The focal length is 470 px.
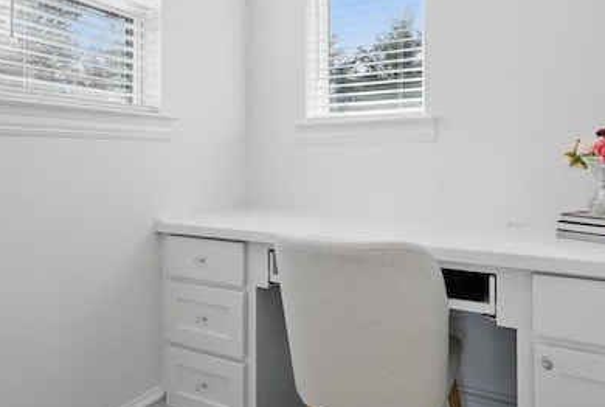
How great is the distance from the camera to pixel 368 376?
1.35 metres

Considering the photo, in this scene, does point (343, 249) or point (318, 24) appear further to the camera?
point (318, 24)

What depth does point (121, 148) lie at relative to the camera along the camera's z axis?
1842mm

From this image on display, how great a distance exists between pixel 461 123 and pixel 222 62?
1.17 m

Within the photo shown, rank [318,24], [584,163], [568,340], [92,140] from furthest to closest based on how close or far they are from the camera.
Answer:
[318,24] > [92,140] > [584,163] > [568,340]

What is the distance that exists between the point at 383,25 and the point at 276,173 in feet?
2.88

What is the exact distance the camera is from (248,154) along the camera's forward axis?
247cm

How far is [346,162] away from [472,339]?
3.01ft

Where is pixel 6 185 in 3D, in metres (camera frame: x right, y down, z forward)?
(-0.88, -0.06, 1.51)

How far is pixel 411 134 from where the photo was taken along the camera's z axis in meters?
1.97

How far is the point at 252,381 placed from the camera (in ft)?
6.00

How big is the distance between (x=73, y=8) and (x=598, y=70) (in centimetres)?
190

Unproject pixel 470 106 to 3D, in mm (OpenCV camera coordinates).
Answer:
(685, -394, 1835)

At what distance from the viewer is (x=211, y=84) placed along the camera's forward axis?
2.22m

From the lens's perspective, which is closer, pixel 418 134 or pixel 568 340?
pixel 568 340

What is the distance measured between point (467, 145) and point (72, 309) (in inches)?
61.6

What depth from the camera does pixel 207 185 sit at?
2237 mm

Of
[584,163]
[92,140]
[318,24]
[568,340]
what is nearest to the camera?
[568,340]

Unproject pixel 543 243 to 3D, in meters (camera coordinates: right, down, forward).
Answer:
(0.72, 0.12, 1.37)

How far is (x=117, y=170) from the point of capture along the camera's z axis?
1832 millimetres

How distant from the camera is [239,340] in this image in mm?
1820

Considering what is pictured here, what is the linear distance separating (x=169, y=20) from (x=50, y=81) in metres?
0.57

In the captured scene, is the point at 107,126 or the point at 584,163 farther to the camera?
the point at 107,126
